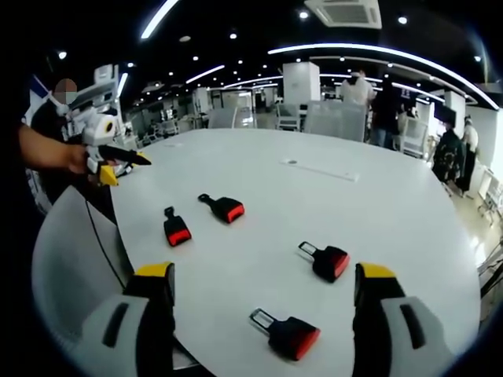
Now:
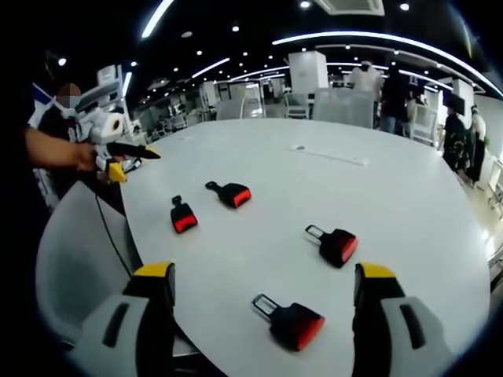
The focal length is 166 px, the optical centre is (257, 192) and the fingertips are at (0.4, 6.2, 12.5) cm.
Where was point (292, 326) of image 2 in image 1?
[289, 339]
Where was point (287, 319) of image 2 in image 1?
[284, 332]
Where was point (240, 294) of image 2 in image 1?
[237, 309]
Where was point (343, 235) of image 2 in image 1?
[335, 252]
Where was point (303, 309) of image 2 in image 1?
[299, 322]
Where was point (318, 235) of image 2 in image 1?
[311, 251]
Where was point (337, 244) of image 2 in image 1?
[330, 260]
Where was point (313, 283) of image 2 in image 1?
[307, 297]
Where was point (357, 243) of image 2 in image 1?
[348, 260]
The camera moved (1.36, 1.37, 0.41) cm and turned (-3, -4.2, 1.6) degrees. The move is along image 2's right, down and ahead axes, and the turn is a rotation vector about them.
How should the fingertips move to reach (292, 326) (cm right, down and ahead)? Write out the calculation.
In image 1: (289, 339)
Lens distortion: too large to triangulate
Estimated depth ≈ 12.7 cm
Right of the camera ≈ 3.6 cm
Down from the camera ≈ 13.8 cm
Offset = (right, down, depth) - fingertips = (3.6, 13.8, 12.7) - (0.4, 6.2, 12.5) = (3.2, 7.6, 0.2) cm
Between the fingers? no
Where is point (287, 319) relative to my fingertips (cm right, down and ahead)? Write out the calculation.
In image 1: (284, 332)
Lens distortion: too large to triangulate
Estimated depth ≈ 13.7 cm
Right of the camera ≈ 3.2 cm
Down from the camera ≈ 13.5 cm
Offset = (right, down, depth) - fingertips = (3.2, 13.5, 13.7) - (0.4, 6.2, 12.5) = (2.8, 7.3, 1.2) cm
Between the fingers? no
